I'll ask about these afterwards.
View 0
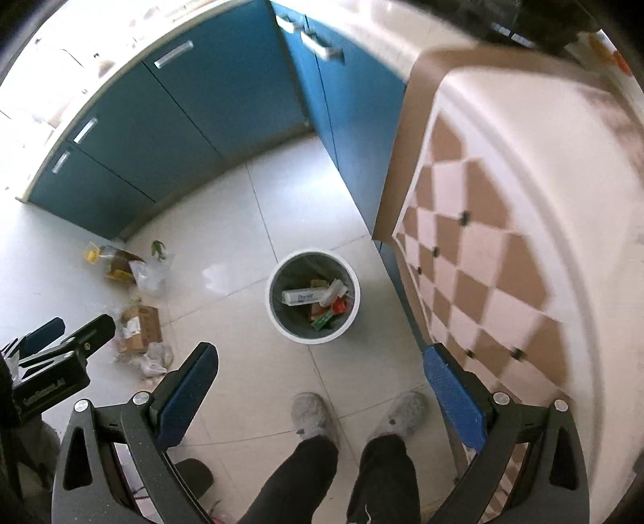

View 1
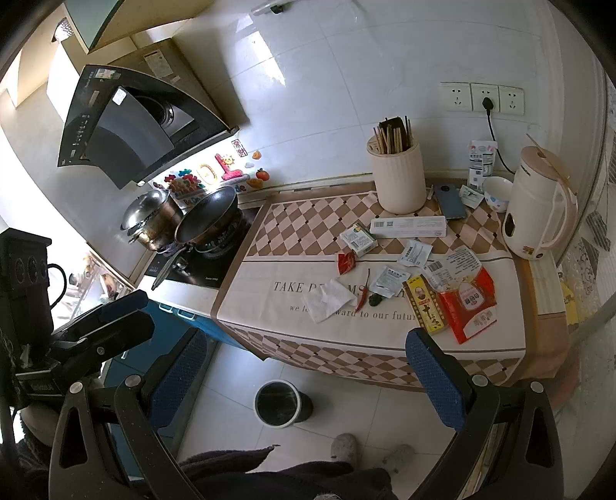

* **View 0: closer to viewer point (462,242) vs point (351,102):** point (462,242)
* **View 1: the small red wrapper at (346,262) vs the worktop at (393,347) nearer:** the worktop
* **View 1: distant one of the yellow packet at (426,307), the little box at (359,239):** the little box
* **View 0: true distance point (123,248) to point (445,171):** 154.5 centimetres
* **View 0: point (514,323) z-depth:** 14.2 centimetres
